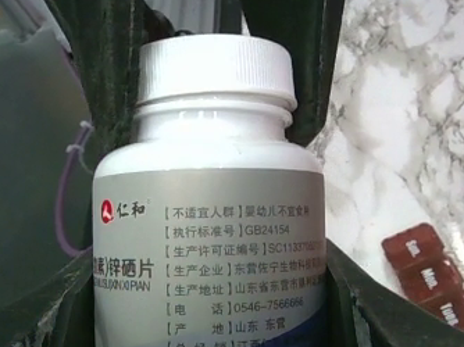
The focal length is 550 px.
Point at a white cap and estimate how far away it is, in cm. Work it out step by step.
Pixel: (191, 64)
Opposite edges: (140, 68), (291, 72)
Apparent size = sqrt((291 - 140)^2 + (72 - 68)^2) = 151 px
Actual size ≈ 3.1 cm
Distance = focal length * actual size / apparent size = 550 * 3.1 / 151 = 11.3 cm
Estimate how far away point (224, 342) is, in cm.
9.6
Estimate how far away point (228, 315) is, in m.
0.10
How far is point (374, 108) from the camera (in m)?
0.51
